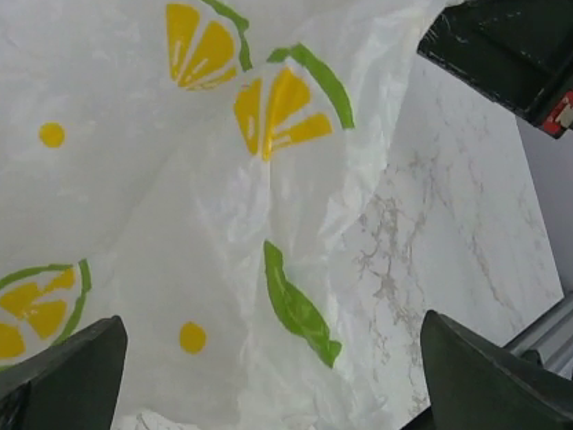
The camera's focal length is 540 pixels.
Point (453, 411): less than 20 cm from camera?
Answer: Yes.
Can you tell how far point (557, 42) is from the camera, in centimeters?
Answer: 26.2 cm.
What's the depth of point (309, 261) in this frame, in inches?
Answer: 7.8 in.
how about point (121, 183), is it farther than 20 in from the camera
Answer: No.
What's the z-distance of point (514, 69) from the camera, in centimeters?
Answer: 27.1 cm.
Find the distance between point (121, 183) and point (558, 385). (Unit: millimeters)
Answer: 259 mm.
